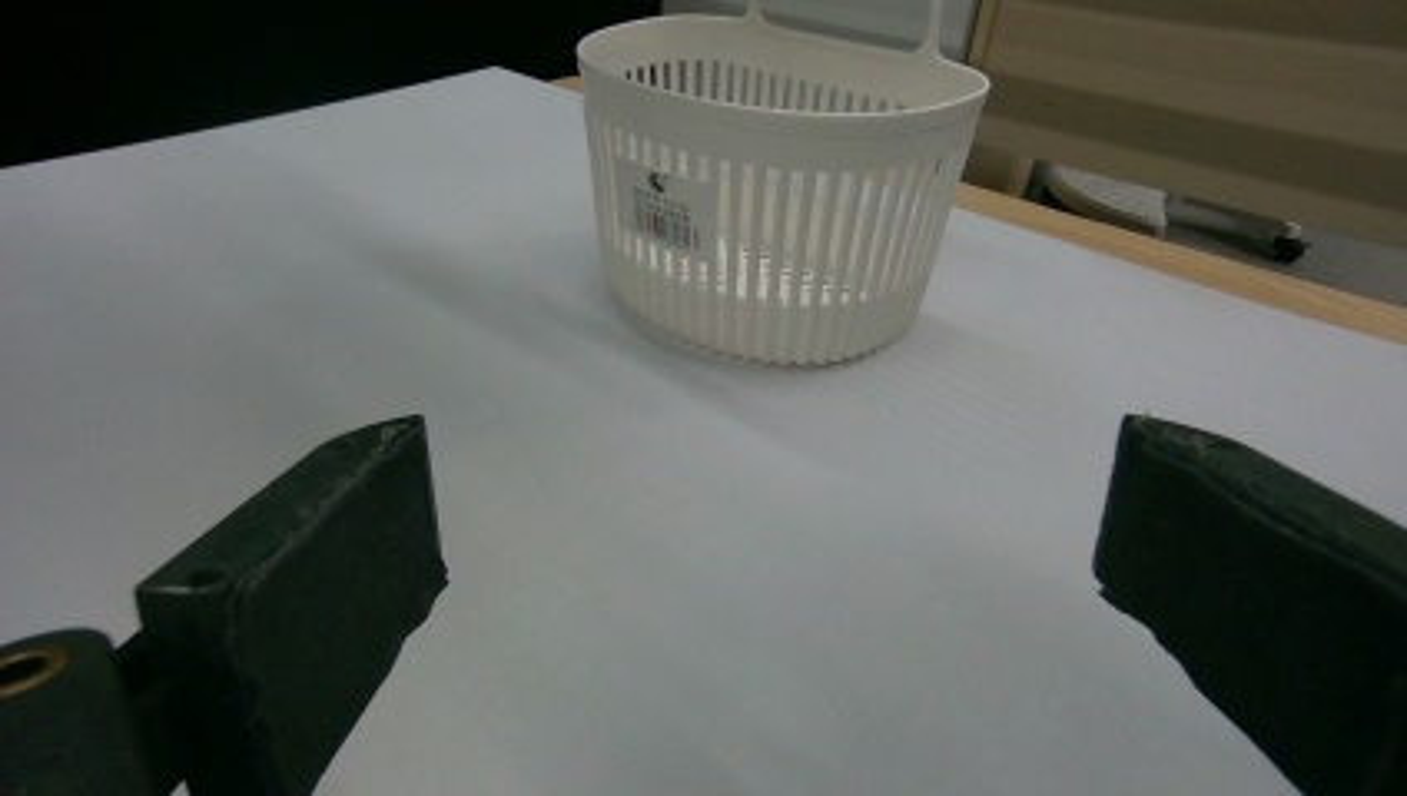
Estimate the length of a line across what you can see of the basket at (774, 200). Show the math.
Real size ≈ 14.0 cm
Opposite edges: (592, 182), (957, 182)
Apparent size = 957 - 592 = 365 px
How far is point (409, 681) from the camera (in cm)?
17.8
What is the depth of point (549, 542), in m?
0.215
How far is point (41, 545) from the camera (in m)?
0.207
